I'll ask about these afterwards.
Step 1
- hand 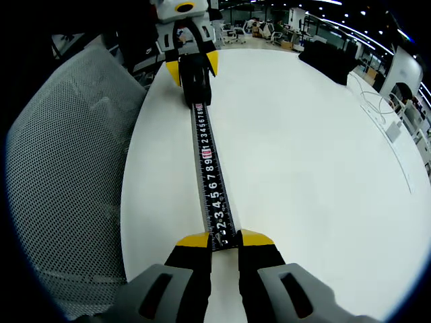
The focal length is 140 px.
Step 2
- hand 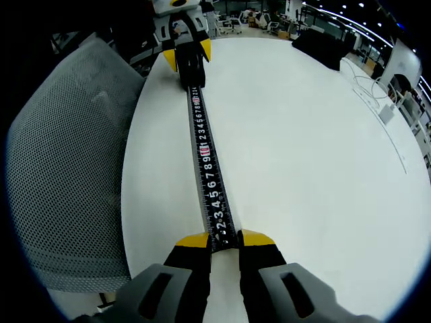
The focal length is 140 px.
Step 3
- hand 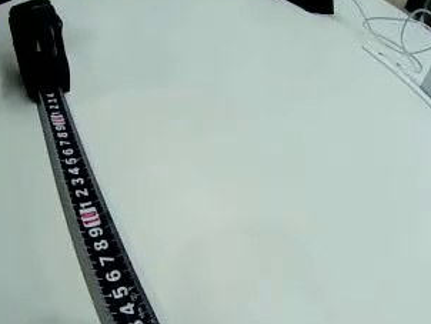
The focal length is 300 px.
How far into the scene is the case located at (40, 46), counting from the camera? 22.1cm.
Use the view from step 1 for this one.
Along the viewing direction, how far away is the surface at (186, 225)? 13.5cm.
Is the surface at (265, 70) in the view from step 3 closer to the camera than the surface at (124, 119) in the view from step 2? No.
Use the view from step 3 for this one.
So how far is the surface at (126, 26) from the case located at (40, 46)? 16.7cm.
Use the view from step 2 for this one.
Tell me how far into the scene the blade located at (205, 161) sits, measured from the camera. 15.2cm.
